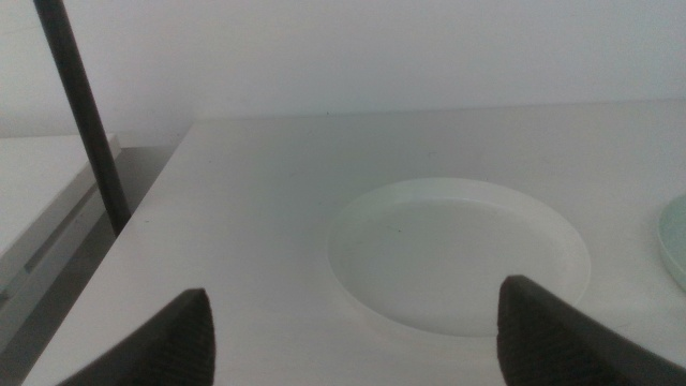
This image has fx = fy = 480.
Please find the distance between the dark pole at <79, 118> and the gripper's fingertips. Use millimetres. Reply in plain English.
The distance from the fingertips to the dark pole at <79, 118> is 357 mm.
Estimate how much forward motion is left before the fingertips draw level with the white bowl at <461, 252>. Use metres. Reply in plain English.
Measured along the approach axis, the fingertips are short of the white bowl at <461, 252> by 0.239 m.
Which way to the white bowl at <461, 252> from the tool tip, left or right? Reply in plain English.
Compared with the jaws, the white bowl at <461, 252> is off to the right.
